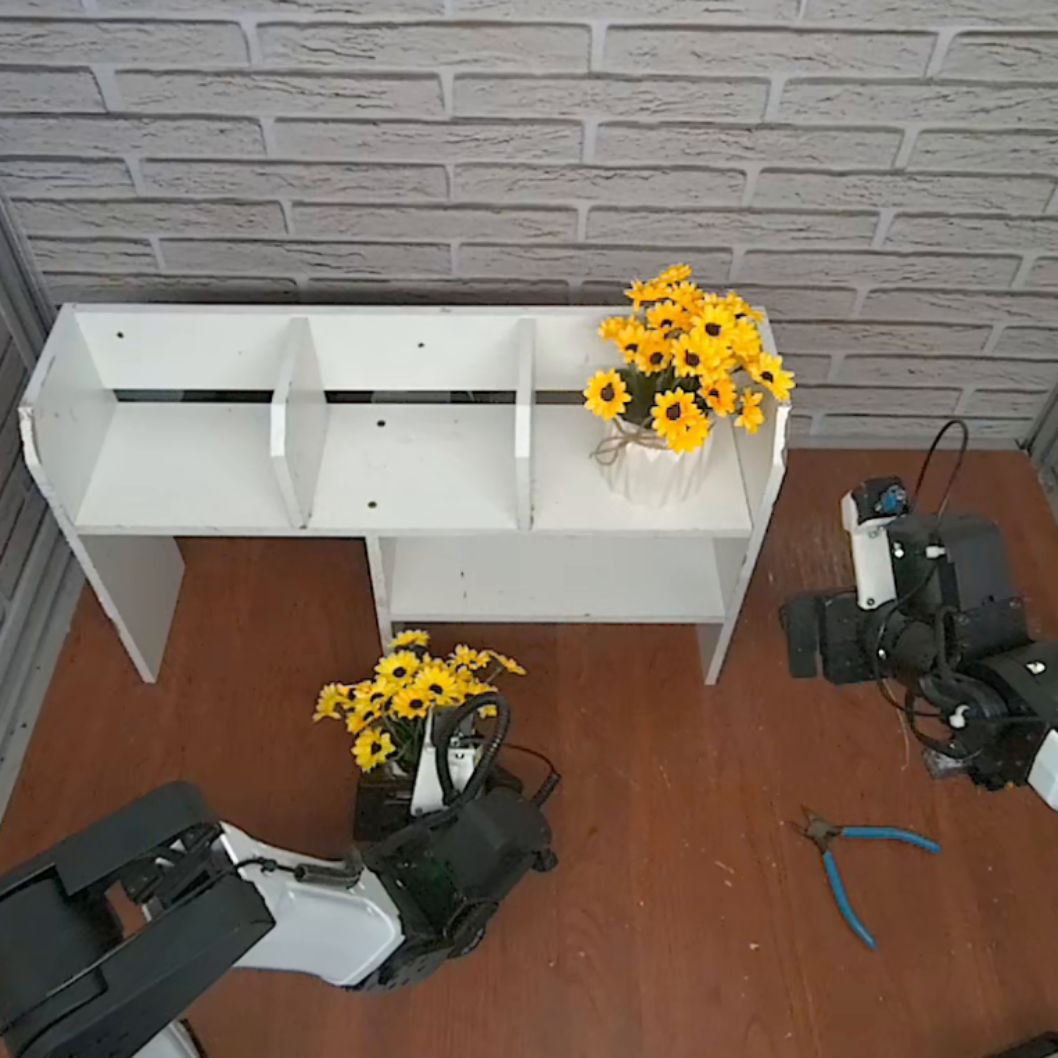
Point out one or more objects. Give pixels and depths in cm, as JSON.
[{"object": "blue handled pliers", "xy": [825, 836], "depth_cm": 91.7}]
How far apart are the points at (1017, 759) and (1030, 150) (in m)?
0.694
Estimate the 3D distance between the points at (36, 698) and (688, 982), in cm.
69.0
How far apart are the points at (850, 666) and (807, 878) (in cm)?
26.4
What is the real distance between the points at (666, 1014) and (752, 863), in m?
0.156
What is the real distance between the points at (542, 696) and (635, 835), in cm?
16.6
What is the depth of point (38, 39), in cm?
90.8
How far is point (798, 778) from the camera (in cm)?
95.5
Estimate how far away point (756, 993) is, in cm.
83.9
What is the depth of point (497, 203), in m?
1.037
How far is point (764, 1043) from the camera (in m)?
0.815
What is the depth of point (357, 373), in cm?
86.2
